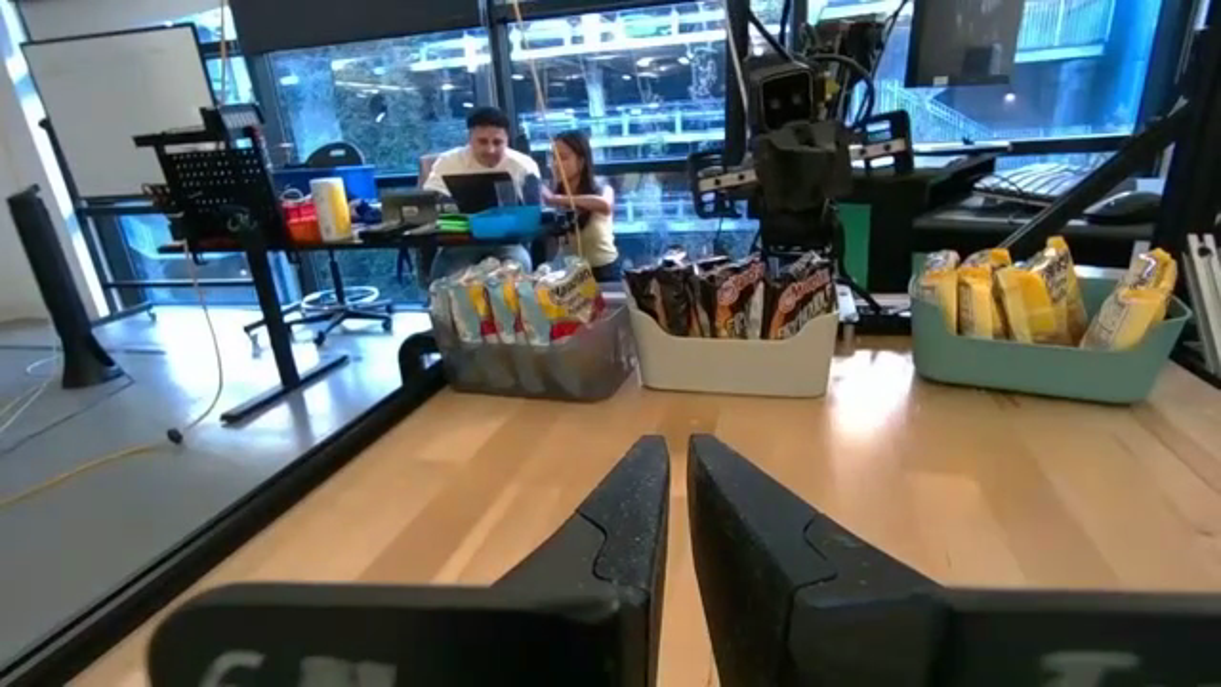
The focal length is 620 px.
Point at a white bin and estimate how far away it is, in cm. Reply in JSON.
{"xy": [710, 365], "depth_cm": 58.8}
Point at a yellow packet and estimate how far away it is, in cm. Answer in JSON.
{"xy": [981, 312], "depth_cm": 56.0}
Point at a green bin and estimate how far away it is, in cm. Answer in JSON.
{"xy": [1050, 371], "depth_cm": 52.1}
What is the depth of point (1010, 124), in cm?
301.5
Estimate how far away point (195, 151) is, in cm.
205.7
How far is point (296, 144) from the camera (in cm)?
349.9
